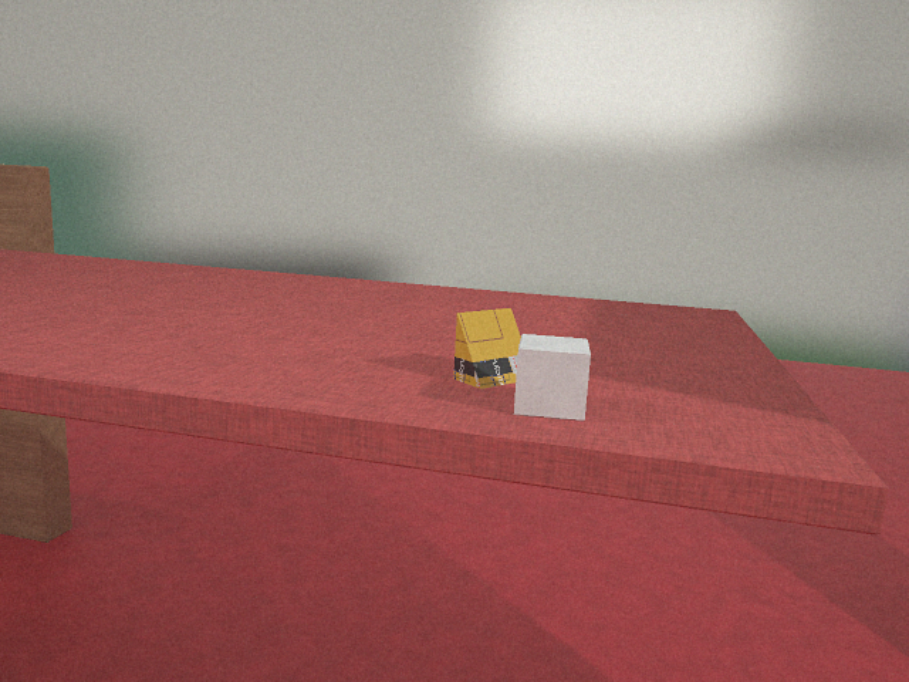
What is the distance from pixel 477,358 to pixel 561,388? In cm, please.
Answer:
9cm
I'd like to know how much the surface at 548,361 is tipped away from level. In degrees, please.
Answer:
90°
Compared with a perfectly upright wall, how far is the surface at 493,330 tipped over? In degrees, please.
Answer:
32°
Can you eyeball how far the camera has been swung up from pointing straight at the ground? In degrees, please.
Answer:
78°
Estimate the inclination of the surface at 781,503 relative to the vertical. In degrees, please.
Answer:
0°
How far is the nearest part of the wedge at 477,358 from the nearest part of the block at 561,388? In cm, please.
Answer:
3cm
